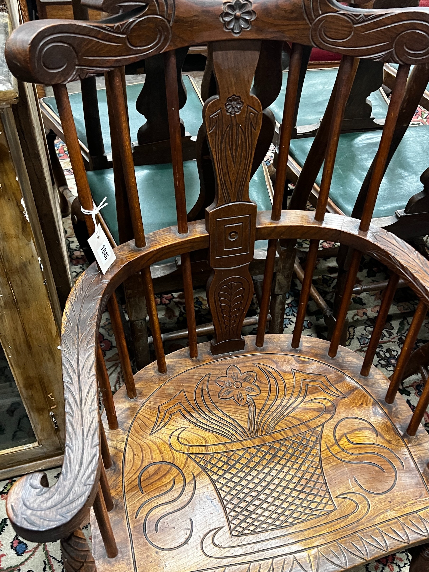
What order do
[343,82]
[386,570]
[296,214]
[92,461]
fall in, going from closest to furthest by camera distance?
[92,461], [343,82], [296,214], [386,570]

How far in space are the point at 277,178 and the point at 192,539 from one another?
25.3 inches

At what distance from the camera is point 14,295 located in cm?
106

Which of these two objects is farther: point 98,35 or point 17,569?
point 17,569

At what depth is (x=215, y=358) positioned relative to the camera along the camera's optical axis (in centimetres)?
113

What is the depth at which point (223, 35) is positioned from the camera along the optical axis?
0.75 meters

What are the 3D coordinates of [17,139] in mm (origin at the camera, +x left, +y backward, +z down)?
(379, -983, -283)

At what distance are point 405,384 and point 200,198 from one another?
3.26 feet

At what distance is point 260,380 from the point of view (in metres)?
1.09

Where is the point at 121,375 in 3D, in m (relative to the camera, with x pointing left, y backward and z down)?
(0.30, -1.67, 0.29)

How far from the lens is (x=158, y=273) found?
128 centimetres

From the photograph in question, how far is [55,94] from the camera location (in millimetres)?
694

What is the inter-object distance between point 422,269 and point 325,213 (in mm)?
211

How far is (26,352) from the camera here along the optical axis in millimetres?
1159

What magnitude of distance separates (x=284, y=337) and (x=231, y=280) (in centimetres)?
24

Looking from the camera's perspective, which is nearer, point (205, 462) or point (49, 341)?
point (205, 462)

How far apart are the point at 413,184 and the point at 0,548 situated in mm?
1509

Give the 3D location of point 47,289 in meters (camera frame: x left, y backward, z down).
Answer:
(0.35, -1.08, 0.01)

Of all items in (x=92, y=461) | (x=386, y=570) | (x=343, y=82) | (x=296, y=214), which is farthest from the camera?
(x=386, y=570)

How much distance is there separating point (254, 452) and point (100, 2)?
2.56ft

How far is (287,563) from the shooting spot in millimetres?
819

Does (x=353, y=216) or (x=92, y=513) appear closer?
(x=92, y=513)

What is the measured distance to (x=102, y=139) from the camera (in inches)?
57.6
